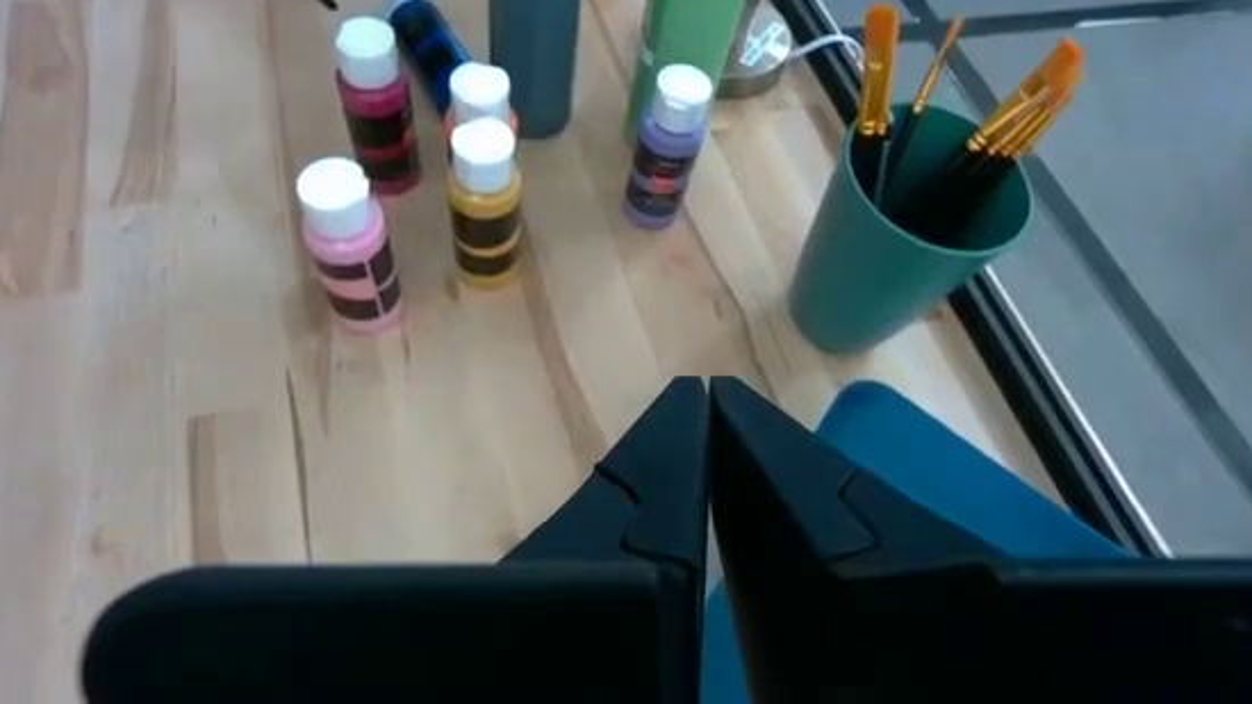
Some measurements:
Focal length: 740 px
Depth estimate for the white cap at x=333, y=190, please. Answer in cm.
It's 29.1 centimeters away.
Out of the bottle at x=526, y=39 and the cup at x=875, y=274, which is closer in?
The cup is the nearer one.
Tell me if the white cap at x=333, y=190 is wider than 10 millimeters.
Yes
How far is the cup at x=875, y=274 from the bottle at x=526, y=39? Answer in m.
Close to 0.214 meters.
